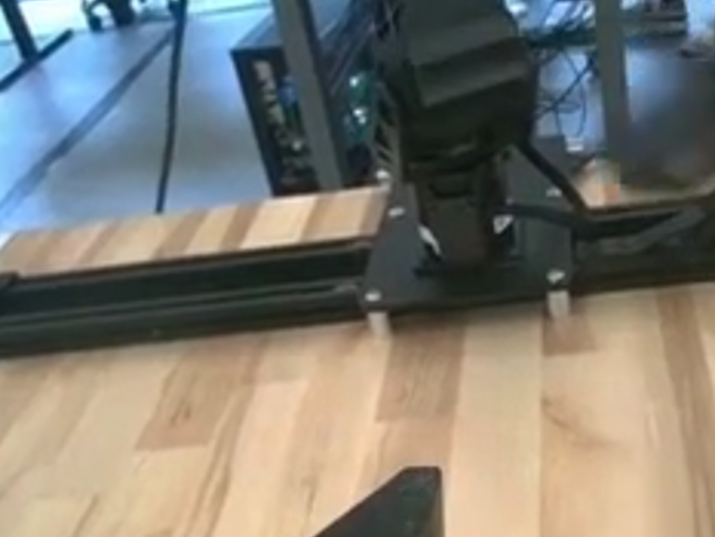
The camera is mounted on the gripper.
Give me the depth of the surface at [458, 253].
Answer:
58.9 centimeters
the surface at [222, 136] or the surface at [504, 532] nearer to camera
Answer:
the surface at [504, 532]
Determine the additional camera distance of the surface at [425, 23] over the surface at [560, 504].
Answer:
7.8 centimeters
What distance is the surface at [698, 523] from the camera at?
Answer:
40.4 centimeters
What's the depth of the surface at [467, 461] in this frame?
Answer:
47.6 centimeters
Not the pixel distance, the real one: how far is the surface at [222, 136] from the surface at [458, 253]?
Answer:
290.7 centimeters
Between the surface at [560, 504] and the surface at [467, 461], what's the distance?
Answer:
5.7 centimeters
